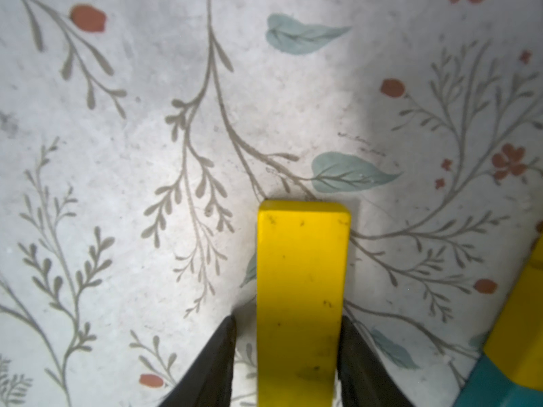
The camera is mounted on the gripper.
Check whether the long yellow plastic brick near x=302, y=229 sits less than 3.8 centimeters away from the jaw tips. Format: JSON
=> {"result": false}
